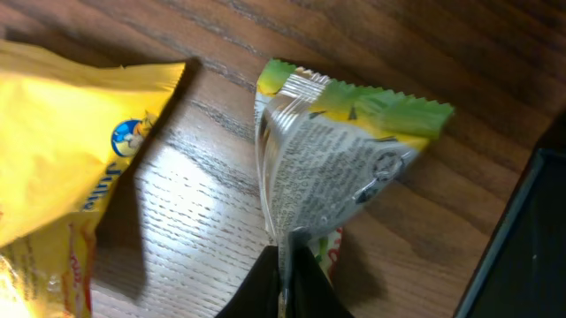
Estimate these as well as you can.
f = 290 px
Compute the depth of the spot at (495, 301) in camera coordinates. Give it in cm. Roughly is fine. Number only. 12
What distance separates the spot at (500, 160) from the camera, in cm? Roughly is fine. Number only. 11
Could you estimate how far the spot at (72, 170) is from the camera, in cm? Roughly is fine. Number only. 8
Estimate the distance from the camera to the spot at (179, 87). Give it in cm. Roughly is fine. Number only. 10
